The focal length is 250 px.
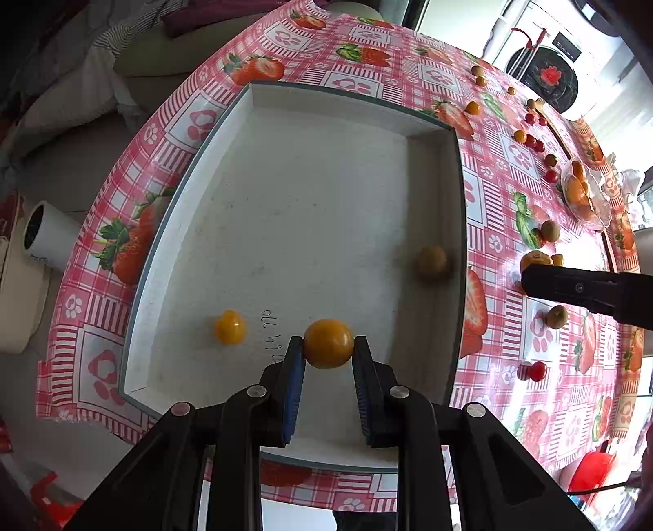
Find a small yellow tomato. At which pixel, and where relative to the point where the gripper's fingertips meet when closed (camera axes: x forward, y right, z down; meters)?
(231,327), offset (0.013, -0.059, -0.005)

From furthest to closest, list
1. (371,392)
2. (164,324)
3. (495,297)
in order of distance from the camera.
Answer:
(495,297) > (164,324) > (371,392)

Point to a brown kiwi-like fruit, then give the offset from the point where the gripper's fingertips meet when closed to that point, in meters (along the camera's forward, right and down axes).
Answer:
(432,262), offset (0.035, 0.072, -0.046)

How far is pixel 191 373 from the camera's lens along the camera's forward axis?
0.150 metres

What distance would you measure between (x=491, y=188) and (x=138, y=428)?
410mm

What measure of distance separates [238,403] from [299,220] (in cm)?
14.1

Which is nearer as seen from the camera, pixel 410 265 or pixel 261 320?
pixel 261 320

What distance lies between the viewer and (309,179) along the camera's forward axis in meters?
0.195

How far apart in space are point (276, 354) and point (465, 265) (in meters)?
0.142

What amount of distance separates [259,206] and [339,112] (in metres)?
0.129

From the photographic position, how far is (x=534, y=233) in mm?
218

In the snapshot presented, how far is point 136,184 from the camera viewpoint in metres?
0.152

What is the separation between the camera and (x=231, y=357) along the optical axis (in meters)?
0.156

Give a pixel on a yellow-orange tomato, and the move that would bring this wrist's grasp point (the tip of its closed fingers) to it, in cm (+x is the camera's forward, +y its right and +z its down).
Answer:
[329,343], offset (-2.2, 0.0, -0.6)

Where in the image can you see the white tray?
(457, 204)

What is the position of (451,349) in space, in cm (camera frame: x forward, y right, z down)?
(14.6, 8.0, 4.6)

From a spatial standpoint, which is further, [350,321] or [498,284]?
[498,284]

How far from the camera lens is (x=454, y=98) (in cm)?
26.4

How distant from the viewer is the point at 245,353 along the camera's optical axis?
6.19 inches

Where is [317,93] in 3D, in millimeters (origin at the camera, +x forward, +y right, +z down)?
(193, -11, -176)

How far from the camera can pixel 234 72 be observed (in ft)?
0.687
